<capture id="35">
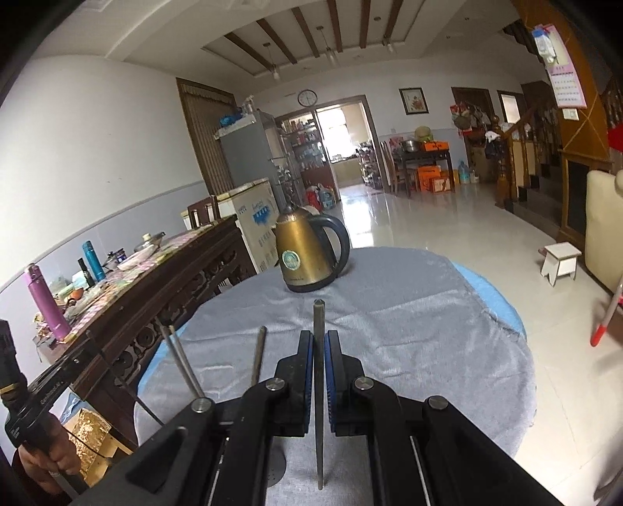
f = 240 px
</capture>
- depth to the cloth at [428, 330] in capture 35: 0.40 metres
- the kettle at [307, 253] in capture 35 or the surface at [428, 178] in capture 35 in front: the kettle at [307, 253] in capture 35
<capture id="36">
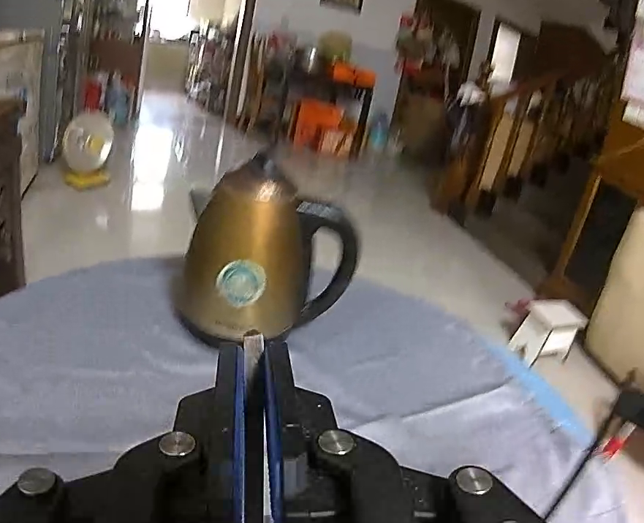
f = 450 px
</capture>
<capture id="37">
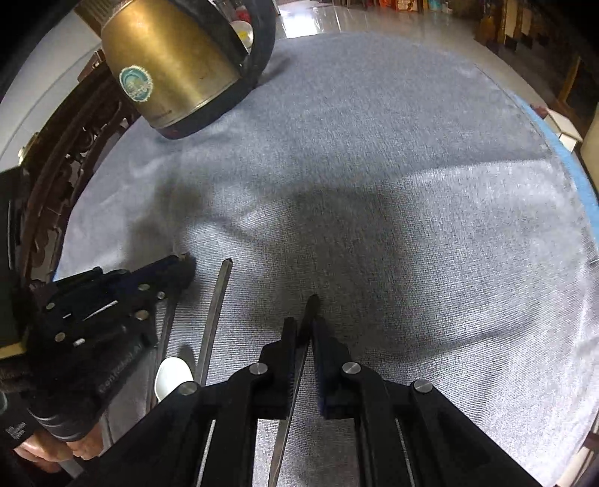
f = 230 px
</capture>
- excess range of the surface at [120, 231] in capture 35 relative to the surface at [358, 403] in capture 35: 1.20 metres
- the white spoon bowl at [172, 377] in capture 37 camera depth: 0.13 metres
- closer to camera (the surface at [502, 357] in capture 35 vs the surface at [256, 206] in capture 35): the surface at [502, 357] in capture 35
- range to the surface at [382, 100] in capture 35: 3.48 metres
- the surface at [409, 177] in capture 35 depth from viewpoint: 3.80 metres
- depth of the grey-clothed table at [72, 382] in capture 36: 0.41 metres
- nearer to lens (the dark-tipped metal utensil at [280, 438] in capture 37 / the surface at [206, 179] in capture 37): the dark-tipped metal utensil at [280, 438] in capture 37
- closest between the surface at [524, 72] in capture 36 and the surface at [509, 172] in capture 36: the surface at [509, 172] in capture 36
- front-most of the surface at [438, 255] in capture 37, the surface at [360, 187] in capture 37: the surface at [438, 255] in capture 37
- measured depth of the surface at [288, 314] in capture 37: 0.14 metres
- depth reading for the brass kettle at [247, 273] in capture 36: 0.50 metres
